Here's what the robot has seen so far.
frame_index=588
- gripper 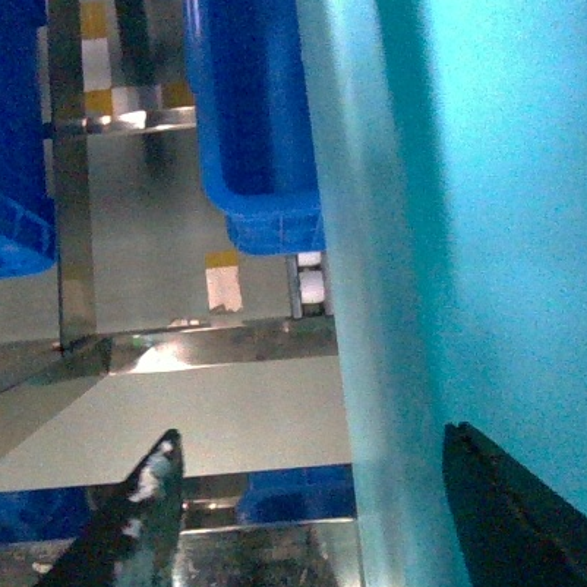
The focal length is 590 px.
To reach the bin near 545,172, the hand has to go right.
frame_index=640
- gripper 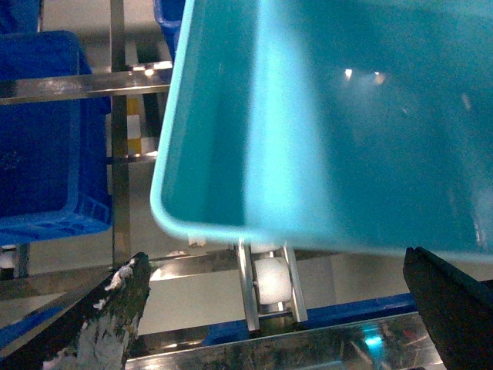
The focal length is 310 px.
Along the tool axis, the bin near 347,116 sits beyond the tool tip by 16.6 cm.
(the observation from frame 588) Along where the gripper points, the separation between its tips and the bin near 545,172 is 8.0 cm.
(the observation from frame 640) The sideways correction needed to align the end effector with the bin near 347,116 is 6.8 cm to the right.
